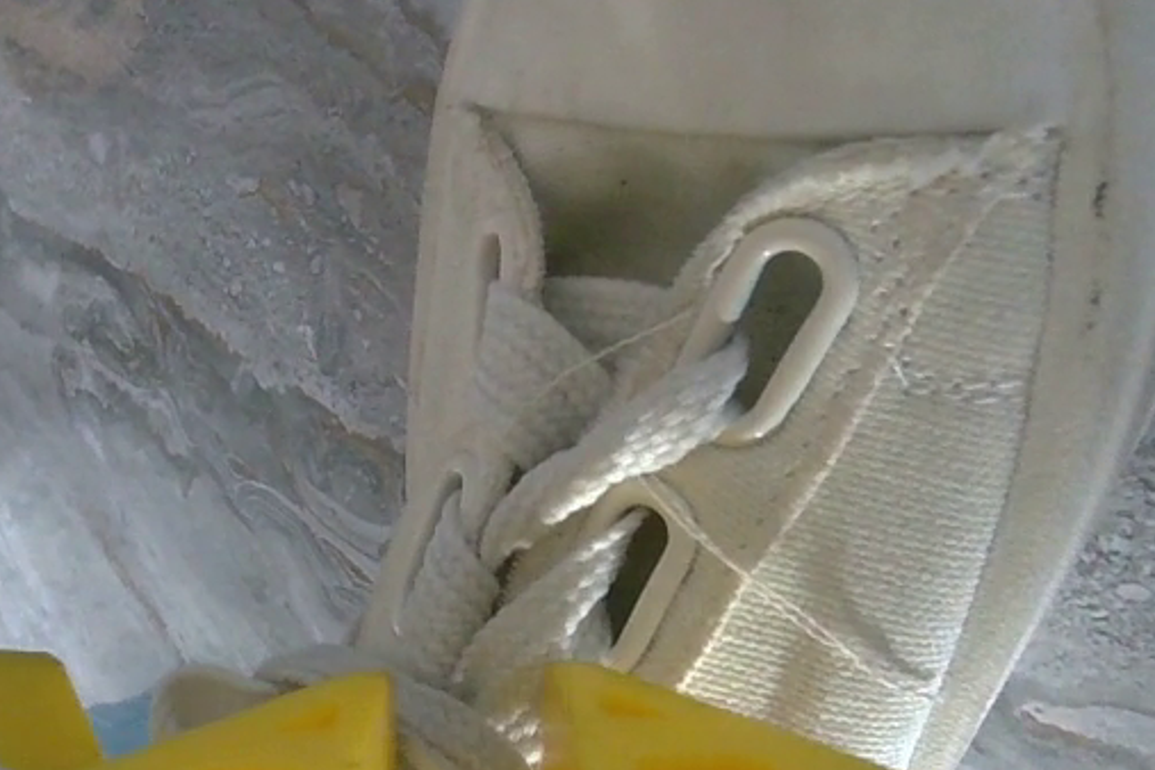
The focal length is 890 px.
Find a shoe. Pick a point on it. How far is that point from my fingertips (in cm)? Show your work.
Where the fingertips would meet: pixel (471, 709), depth ≈ 9.3 cm
Shoe: pixel (800, 315), depth ≈ 8.5 cm
Forward = object depth - fingertip depth = 8.5 - 9.3 = -0.8 cm
Right of the fingertips ≈ 3.1 cm
Down from the fingertips ≈ -4.1 cm
Total distance = sqrt(forward^2 + right^2 + down^2) = sqrt((-0.8)^2 + 3.1^2 + (-4.1)^2) = 5.2 cm
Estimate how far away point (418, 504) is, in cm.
11.6
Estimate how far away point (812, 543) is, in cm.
8.8
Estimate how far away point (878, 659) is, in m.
0.09
